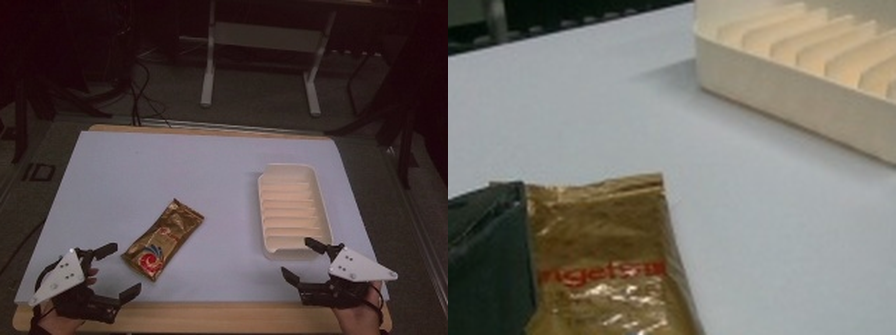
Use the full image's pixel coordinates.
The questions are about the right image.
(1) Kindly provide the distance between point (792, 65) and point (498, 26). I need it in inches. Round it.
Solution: about 69 inches
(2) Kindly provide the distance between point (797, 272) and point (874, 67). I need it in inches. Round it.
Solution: about 7 inches
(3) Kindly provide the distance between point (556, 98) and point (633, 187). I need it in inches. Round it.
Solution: about 7 inches
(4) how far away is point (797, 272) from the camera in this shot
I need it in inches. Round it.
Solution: about 11 inches
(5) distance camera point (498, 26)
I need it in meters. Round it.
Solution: about 1.99 meters
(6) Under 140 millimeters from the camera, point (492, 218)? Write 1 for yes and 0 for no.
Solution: 1
